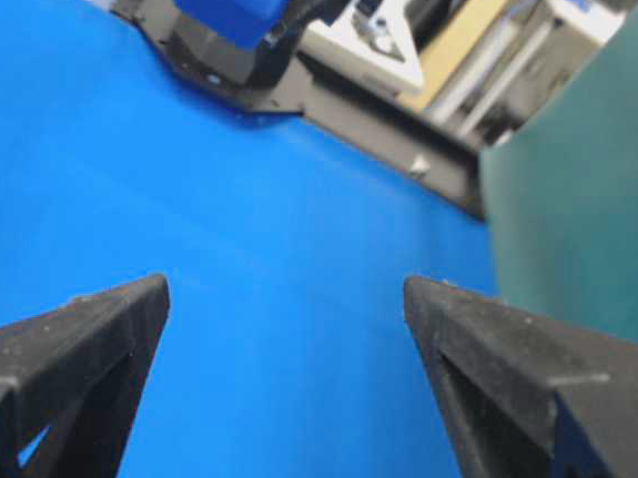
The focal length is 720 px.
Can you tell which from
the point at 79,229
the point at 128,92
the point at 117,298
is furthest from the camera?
the point at 128,92

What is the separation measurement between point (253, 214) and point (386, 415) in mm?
208

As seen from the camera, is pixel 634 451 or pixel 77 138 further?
pixel 77 138

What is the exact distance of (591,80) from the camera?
2.813 ft

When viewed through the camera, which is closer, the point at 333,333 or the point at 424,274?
the point at 333,333

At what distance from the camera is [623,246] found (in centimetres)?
65.5

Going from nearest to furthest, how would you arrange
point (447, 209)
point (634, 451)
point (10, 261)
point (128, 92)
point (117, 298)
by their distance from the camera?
point (634, 451) < point (117, 298) < point (10, 261) < point (128, 92) < point (447, 209)

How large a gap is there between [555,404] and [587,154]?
74.5cm

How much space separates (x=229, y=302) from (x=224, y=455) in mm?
131

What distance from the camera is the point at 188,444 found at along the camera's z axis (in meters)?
0.445

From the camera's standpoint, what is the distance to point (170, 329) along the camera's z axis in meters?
0.498

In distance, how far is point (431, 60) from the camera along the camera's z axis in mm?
2555

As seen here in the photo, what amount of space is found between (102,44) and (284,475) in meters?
0.440

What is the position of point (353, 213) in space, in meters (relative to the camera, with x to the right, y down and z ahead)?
(0.034, -0.025, 0.722)

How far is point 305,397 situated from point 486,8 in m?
2.184

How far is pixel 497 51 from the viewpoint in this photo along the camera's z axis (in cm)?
253.6

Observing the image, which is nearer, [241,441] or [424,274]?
[241,441]

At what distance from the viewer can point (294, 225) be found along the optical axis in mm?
660

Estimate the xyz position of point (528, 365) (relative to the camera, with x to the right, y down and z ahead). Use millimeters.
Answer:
(28, 17, 95)

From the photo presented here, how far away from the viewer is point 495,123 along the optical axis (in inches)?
109.23

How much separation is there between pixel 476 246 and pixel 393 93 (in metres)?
0.444

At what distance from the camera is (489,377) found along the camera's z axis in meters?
0.110

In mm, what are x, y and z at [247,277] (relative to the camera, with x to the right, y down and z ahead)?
(-57, 31, 580)
